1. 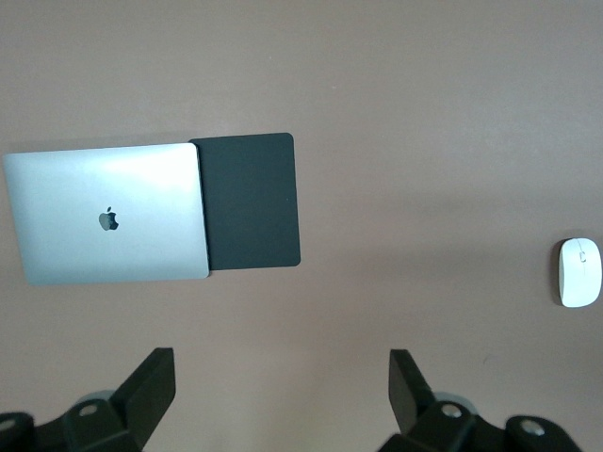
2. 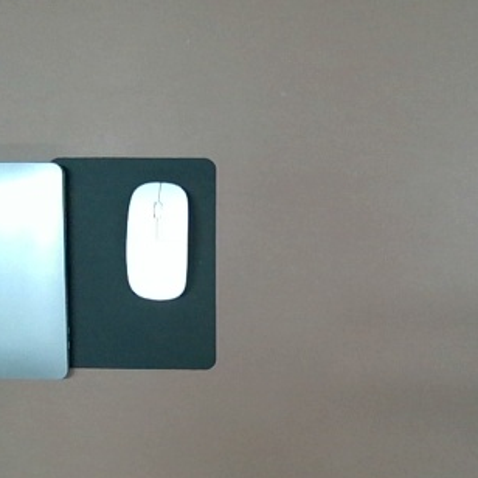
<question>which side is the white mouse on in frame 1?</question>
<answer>right</answer>
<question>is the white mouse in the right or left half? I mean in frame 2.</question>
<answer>left</answer>
